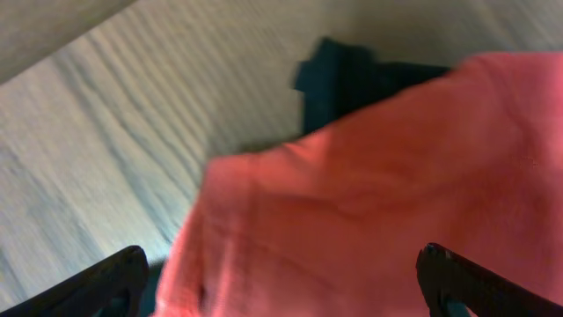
Operator: Required end-effector translation to the dark cloth at (345, 80), in cm? Round it. Spell it out.
Robot: three centimetres to the right, then four centimetres up, then eight centimetres forward
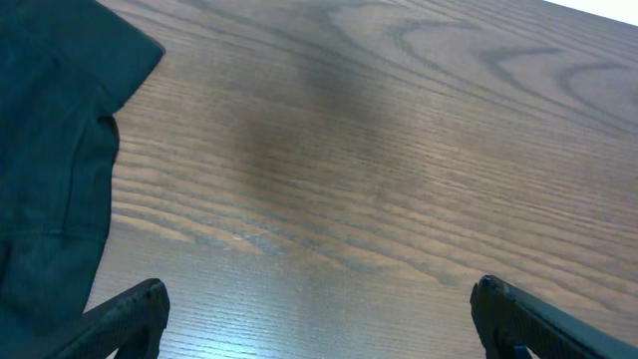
Operator: Required end-effector translation to the black garment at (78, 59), in cm? Round it. Spell it out.
Robot: twenty-two centimetres to the left, then four centimetres up, then twenty-four centimetres forward
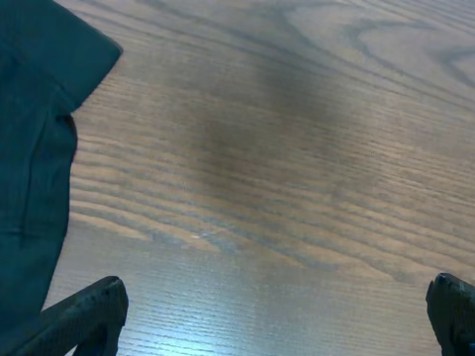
Operator: Required end-effector translation to the black garment at (37, 59), in cm? Round it. Spell it out.
Robot: twenty-two centimetres to the left, then four centimetres up, then twenty-four centimetres forward
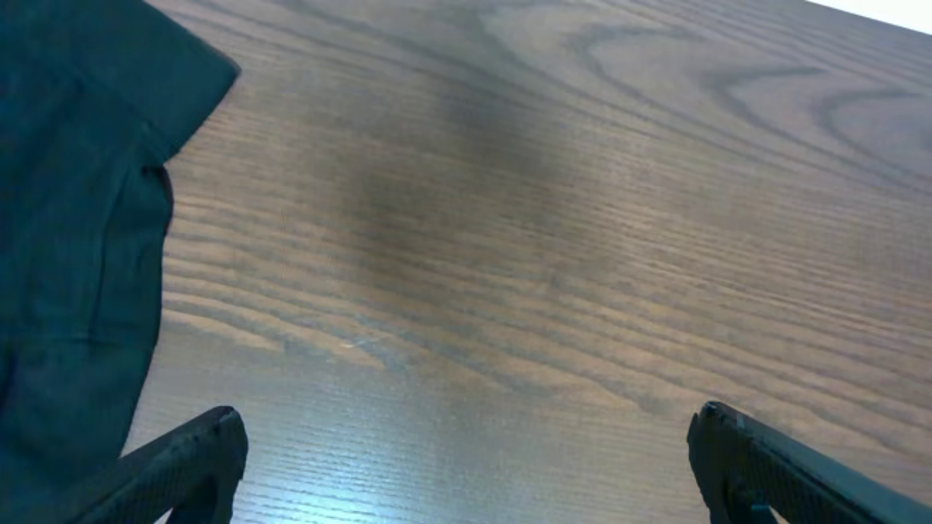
Operator: Required end-effector translation to the black garment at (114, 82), in cm? Round it. Spell it out.
Robot: twenty-two centimetres to the left, then five centimetres up, then twenty-four centimetres forward
